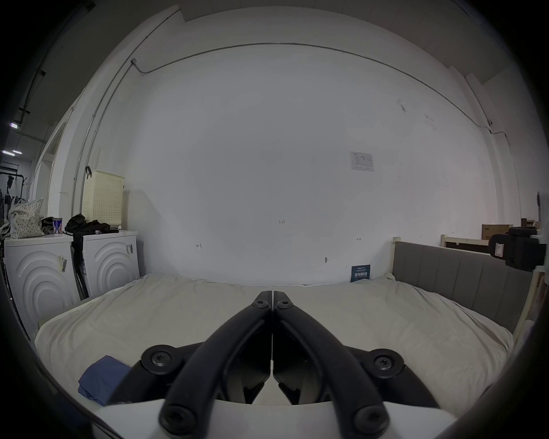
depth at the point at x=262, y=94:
47 in
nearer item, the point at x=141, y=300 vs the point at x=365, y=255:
the point at x=141, y=300
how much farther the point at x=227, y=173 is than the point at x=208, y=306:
18 in
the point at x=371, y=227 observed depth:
46 in
